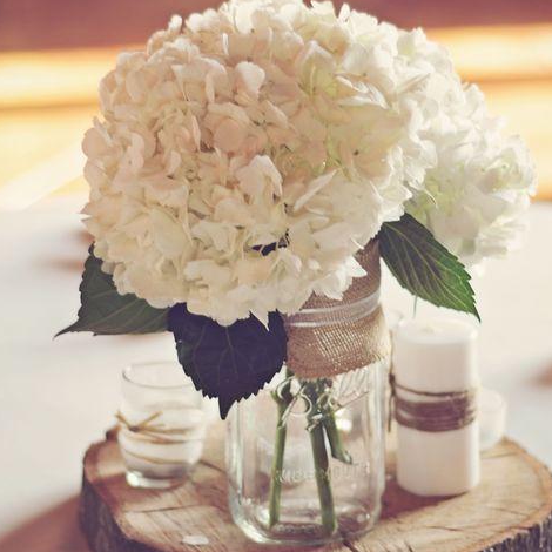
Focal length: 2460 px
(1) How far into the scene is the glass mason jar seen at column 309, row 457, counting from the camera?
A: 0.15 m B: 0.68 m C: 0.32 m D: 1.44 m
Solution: D
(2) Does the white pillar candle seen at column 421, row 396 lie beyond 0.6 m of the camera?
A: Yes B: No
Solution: A
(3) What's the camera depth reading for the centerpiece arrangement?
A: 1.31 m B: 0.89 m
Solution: A
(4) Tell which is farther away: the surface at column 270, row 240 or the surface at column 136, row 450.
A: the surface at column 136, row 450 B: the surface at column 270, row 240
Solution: A
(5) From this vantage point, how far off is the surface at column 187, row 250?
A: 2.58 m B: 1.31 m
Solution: B
